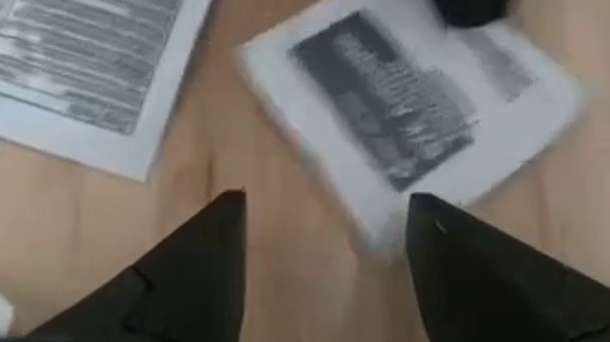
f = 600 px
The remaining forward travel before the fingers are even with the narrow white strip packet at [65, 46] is 0.9 inches.
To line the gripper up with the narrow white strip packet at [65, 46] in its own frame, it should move 2.2 inches to the left and 1.0 inches up.
